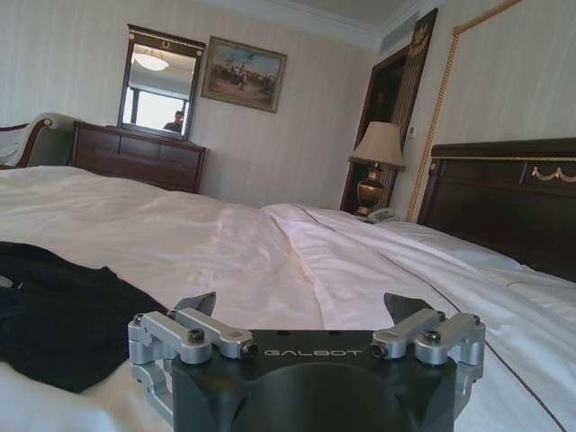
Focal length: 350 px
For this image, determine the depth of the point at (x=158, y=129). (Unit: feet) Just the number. 11.6
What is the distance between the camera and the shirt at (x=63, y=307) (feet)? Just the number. 1.4
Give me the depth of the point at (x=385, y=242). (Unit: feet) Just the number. 3.0
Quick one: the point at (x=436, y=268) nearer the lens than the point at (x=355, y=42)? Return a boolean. true
